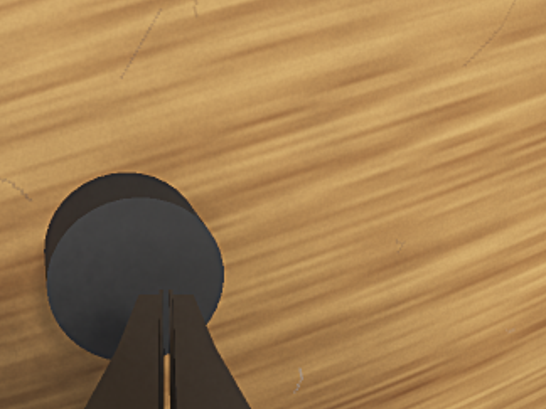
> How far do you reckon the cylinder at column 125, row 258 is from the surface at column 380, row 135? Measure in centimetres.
About 7 cm.
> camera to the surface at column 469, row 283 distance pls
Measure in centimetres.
Roughly 20 cm from the viewpoint.
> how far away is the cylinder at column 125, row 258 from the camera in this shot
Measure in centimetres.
Roughly 15 cm.
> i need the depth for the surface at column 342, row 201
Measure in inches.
The depth is 7 in.
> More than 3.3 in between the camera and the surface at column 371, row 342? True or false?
True
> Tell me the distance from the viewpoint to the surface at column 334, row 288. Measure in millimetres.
Depth: 188 mm.
